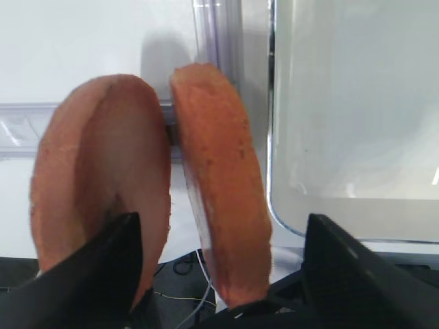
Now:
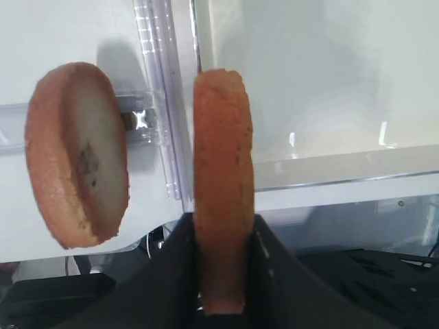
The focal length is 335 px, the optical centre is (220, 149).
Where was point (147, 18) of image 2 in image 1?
[206, 5]
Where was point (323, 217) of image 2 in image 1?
hidden
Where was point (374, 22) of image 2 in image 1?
out of view
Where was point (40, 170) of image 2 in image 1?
[46, 242]
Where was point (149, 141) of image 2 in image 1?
hidden
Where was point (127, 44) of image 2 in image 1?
[179, 40]
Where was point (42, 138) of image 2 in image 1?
[49, 200]
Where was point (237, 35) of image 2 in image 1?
[328, 34]
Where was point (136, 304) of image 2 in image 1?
on the gripper
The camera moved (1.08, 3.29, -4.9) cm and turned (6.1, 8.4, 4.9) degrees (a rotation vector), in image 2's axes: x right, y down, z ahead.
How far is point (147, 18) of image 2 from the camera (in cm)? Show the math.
In image 1: (206, 5)
Lens distortion: small
With the camera's turn undone = (206, 5) rotated by (-6.1, -8.4, -4.9) degrees = (147, 47)
Disparity in y = 47 − 18 = 29 px
Pixels from centre = 47 − 149 = -102 px
Depth = (focal length × move down − pixels from centre × move ahead) / disparity = (335 × 3.29 − (-102) × (-4.9)) / 29 = (1102.15 − 499.8) / 29 = 602.35 / 29 = 20.8 cm
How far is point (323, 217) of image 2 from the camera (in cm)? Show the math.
In image 1: hidden, so can't triangulate
Depth ≈ 53.5 cm
